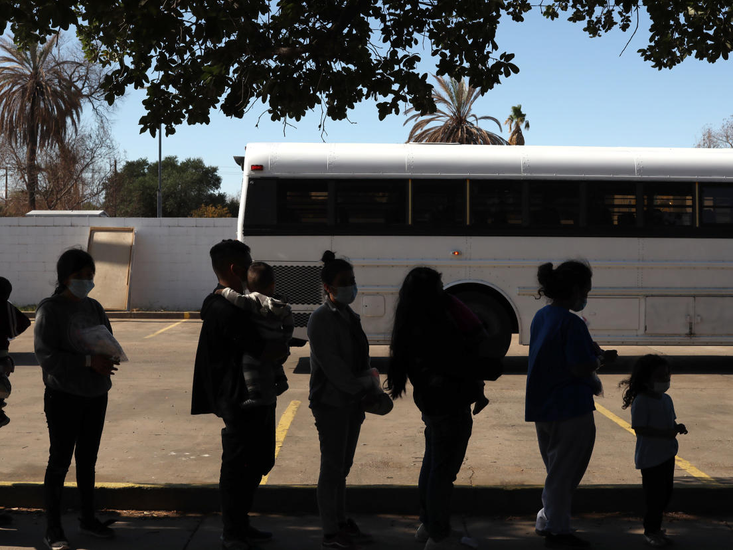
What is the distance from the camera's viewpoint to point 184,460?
6494 millimetres

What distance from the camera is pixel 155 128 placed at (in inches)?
290

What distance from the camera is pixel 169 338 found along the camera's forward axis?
50.7 feet

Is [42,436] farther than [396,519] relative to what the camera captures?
Yes

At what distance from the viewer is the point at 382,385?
10.6 metres

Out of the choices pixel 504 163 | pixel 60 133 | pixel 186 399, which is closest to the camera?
pixel 186 399

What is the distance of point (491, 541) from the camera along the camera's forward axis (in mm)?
4872

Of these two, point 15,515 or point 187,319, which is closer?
point 15,515

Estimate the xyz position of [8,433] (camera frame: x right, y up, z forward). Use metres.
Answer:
(-3.24, -1.43, 7.40)

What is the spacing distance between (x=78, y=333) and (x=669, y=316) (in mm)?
9172

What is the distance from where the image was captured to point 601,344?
1238 cm

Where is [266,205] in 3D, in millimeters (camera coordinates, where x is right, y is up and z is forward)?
(-1404, 975, 11475)

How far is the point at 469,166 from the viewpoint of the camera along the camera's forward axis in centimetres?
1159

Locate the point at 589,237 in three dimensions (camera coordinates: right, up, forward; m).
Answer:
(3.15, 0.53, 11.53)

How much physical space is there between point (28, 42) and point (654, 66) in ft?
21.5

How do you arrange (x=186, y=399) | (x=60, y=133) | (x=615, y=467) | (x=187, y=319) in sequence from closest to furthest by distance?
(x=615, y=467) → (x=186, y=399) → (x=187, y=319) → (x=60, y=133)

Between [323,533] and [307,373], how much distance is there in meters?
6.49

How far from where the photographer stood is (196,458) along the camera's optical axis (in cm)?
659

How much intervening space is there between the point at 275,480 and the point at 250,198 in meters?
6.17

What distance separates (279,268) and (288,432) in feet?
13.6

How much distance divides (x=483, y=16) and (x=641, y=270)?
512 centimetres

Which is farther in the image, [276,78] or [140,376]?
[140,376]

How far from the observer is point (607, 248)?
1151 centimetres
